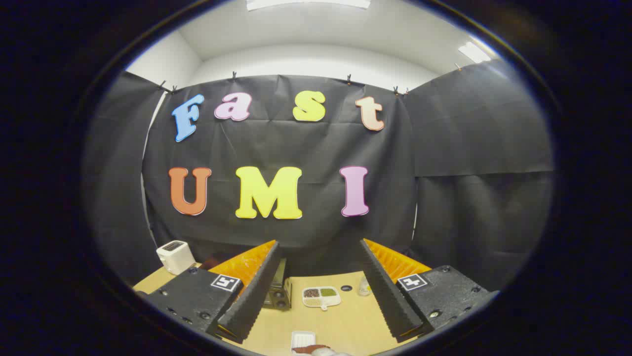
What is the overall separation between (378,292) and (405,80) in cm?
160.9

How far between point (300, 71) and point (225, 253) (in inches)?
55.34

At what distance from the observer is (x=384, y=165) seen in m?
0.888

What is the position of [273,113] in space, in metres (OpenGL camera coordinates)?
(-0.270, 0.437, -0.807)

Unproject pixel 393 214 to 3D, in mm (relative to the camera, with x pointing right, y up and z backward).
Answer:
(442, -235, -869)

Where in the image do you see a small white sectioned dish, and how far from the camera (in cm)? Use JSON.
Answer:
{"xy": [321, 296], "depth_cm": 49.9}

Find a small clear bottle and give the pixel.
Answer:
[364,287]

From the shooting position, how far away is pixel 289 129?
2.696ft

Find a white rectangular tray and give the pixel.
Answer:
(302, 338)

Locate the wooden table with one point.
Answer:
(345, 321)

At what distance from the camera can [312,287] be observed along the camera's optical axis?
59.0 cm

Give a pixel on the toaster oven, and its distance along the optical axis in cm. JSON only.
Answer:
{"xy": [278, 289], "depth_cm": 37.0}

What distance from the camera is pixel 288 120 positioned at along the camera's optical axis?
2.698 ft

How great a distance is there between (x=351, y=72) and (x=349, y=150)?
75.7 cm

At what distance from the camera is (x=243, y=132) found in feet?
2.534

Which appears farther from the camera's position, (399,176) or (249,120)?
(399,176)

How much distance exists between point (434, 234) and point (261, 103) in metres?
1.367

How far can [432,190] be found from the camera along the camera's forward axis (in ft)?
2.563

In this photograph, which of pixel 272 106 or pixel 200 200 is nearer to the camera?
pixel 200 200

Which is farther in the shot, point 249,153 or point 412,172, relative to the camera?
point 412,172

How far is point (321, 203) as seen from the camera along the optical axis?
81.5 cm

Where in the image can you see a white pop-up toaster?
(175, 256)

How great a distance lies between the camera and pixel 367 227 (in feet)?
2.757
